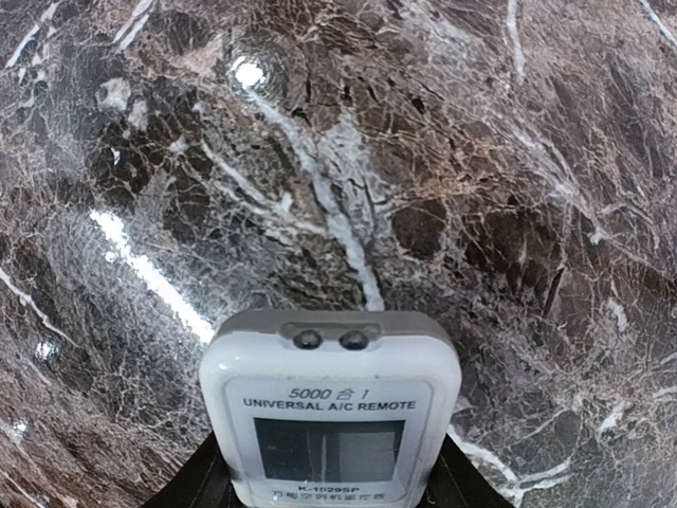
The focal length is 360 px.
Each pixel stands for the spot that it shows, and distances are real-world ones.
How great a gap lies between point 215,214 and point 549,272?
0.346 ft

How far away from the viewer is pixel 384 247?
10.3cm

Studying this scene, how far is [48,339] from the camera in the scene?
0.403 feet

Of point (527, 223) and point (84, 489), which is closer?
point (527, 223)

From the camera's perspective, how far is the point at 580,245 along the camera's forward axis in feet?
0.317

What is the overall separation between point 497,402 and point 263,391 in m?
0.087

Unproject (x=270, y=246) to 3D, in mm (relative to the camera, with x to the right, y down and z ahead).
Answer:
(-17, -3, 106)

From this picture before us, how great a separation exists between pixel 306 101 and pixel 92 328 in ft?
0.373

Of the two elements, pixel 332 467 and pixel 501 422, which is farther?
pixel 501 422

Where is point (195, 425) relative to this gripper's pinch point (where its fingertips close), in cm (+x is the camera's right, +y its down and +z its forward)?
(-5.1, 1.3, 2.7)

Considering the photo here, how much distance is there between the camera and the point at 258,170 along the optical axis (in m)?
0.103

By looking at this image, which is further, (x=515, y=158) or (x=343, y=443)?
(x=515, y=158)

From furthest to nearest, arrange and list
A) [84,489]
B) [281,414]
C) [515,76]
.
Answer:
[84,489]
[515,76]
[281,414]

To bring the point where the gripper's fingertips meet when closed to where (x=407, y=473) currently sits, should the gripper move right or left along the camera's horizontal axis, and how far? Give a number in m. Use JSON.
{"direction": "right", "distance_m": 0.017}

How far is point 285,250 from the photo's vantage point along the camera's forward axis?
10.6 centimetres

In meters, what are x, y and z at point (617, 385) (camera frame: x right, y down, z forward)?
(0.111, 0.050, 0.102)

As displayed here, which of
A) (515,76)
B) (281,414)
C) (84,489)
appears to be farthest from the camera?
(84,489)

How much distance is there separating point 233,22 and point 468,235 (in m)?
0.098

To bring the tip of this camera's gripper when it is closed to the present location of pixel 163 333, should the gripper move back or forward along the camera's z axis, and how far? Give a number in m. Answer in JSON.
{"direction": "forward", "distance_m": 0.021}

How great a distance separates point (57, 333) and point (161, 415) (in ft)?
0.188

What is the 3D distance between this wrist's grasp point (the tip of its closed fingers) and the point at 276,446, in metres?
0.032

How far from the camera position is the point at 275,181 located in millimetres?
103

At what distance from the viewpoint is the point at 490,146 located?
9.5 centimetres

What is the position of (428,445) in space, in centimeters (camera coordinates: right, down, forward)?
(2.1, 3.9, 6.6)

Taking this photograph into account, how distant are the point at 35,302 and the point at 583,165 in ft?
0.703

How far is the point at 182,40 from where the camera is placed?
0.098 meters

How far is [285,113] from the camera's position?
0.100 meters
